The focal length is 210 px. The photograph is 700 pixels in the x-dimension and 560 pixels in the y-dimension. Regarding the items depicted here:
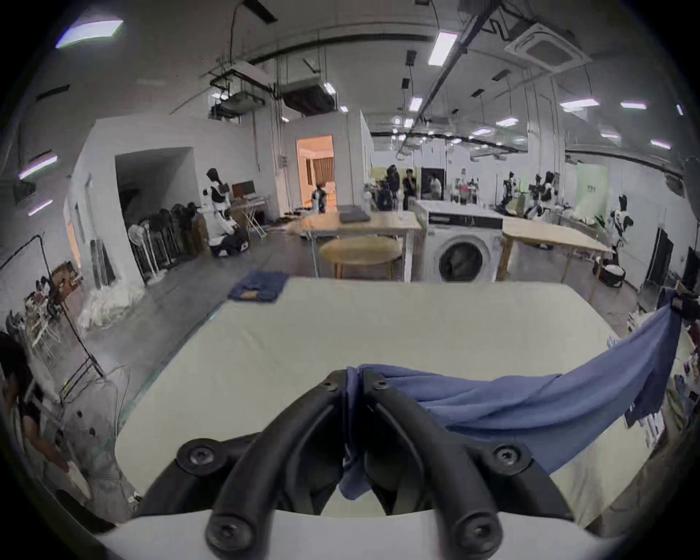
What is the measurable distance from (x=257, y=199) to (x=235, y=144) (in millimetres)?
1750

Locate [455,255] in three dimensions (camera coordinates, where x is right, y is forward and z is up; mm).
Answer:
(745, 1354, 177)

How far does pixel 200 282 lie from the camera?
8.007 ft

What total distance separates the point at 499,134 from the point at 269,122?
25.124 ft

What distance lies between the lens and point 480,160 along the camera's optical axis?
5.59 metres

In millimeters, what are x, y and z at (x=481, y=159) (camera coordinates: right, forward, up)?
(4624, 5553, 4270)

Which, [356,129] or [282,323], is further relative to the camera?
[356,129]

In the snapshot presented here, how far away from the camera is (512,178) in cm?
443.7

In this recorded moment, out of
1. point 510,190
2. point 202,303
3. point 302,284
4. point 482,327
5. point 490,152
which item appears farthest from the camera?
point 490,152

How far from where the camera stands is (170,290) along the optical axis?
7.380ft

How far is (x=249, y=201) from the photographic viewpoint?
167.76 inches

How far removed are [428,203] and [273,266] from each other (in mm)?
2081

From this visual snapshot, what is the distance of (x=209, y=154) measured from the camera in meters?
3.42

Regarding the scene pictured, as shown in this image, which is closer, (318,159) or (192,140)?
(192,140)

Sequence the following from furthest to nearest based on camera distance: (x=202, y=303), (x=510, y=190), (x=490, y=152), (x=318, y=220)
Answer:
(x=490, y=152) > (x=510, y=190) > (x=202, y=303) > (x=318, y=220)

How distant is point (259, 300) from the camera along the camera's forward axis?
86.1cm

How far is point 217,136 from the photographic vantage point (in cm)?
347.6

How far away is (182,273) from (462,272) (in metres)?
3.92

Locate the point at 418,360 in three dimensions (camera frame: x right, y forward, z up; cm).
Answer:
(20.2, 57.0, -23.7)

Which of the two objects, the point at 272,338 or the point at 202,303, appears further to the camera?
the point at 202,303

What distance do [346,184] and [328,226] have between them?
4848mm

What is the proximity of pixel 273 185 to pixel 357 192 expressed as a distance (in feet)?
7.97

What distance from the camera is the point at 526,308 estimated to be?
0.72m
